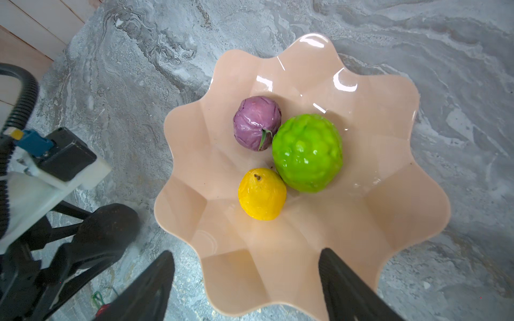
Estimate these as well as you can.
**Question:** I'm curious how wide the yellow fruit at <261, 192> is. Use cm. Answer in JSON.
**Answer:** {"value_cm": 4.8}

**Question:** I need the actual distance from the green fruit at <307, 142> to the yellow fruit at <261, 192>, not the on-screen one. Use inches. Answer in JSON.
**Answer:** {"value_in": 2.3}

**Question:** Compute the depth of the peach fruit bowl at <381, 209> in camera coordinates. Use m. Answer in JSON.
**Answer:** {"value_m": 0.156}

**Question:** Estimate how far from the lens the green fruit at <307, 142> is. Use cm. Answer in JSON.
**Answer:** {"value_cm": 15.1}

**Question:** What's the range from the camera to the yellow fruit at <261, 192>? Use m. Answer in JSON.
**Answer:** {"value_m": 0.166}

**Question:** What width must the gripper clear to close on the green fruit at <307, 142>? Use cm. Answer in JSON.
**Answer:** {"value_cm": 6.0}

